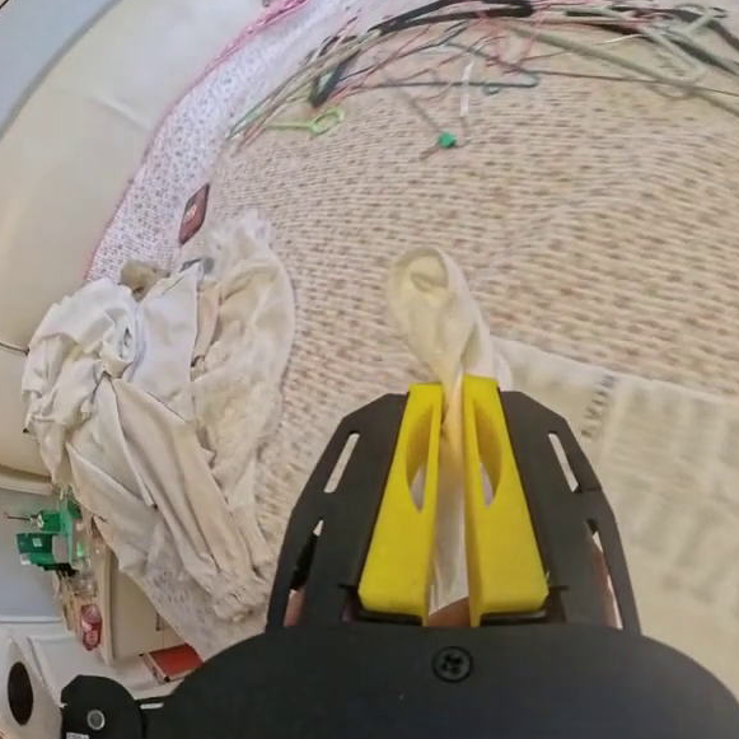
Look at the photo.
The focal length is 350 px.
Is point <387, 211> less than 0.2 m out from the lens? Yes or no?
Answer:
no
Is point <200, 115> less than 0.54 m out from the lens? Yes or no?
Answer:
no
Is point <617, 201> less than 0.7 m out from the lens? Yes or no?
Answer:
yes
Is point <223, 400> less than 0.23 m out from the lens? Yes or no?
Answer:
no
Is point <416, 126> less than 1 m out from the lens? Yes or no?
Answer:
yes
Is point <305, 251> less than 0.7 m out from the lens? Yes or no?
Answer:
yes
